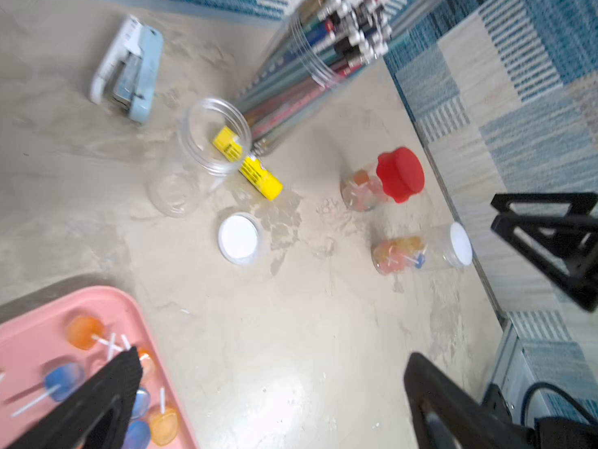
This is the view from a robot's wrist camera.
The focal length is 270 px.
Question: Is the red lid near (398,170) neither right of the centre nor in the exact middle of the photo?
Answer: no

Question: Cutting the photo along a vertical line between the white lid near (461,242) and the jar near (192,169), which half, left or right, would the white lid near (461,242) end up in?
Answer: right

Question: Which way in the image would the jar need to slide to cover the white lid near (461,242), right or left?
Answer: right

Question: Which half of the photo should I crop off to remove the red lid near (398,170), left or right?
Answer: right

